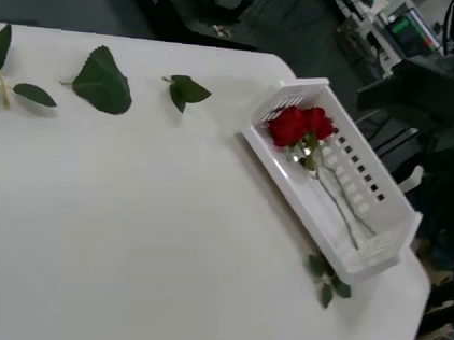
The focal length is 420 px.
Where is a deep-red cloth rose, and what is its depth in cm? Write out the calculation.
Pixel: (288, 126)
Edges: (271, 136), (305, 119)
Size in pixels = sqrt((305 - 271)^2 + (136 - 119)^2) = 38 px
Physical size ≈ 7.4 cm
Depth = focal length * physical size / size in pixels = 420 * 7.4 / 38 = 81.8 cm
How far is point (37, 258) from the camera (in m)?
0.39
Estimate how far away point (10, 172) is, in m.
0.42
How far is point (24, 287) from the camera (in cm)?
36.9
